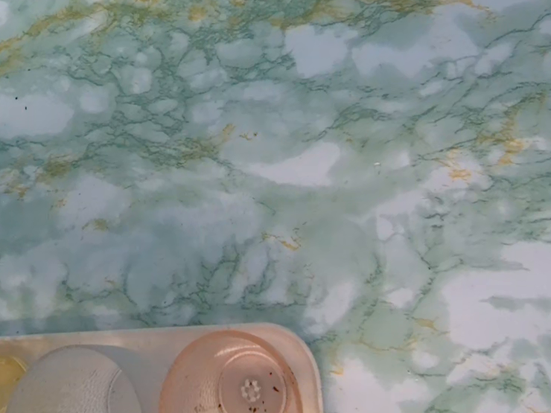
Say whether the spot at (197, 389) sits closer to the lens than the spot at (128, 82) does. Write 1 for yes and 0 for no.
1
